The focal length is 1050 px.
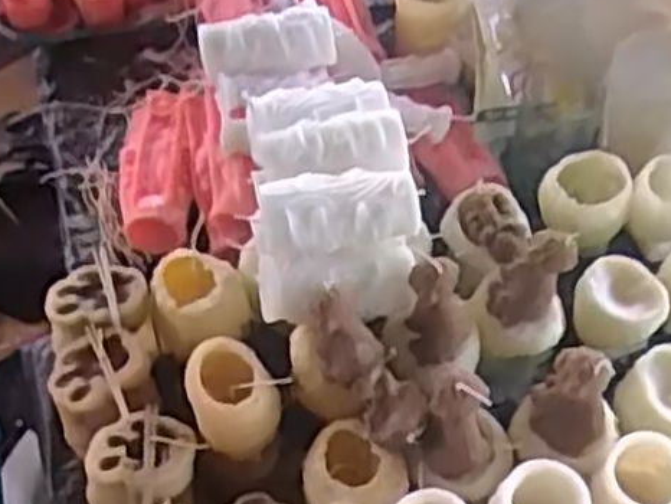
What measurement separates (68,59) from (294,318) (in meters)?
0.41

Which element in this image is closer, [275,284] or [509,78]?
[275,284]

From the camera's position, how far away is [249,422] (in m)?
0.70

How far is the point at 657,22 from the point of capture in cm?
91.1

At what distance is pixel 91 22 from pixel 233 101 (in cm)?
24.2

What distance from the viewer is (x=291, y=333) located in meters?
0.78

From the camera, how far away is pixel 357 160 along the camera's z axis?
782 millimetres

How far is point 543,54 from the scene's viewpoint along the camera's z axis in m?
0.97

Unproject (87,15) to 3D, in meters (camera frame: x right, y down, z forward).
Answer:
(-0.231, -0.218, 1.034)

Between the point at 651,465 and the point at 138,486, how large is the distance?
1.137ft

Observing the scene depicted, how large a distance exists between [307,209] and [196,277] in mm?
115

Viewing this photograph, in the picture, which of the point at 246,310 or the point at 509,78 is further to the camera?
the point at 509,78

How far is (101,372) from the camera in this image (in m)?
0.73

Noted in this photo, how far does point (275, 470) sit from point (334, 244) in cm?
17.8

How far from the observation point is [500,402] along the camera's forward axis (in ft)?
2.67

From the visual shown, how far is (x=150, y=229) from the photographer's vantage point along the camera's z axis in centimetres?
86.8

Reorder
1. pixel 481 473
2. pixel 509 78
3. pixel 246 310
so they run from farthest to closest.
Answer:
pixel 509 78 > pixel 246 310 > pixel 481 473

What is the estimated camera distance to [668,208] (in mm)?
862

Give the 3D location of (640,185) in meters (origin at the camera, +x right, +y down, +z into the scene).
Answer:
(0.250, -0.054, 0.858)

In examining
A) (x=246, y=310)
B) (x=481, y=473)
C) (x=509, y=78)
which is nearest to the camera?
(x=481, y=473)

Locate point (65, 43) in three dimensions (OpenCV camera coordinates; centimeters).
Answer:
(-24.2, -18.5, 99.7)

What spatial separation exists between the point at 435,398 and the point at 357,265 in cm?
11.8
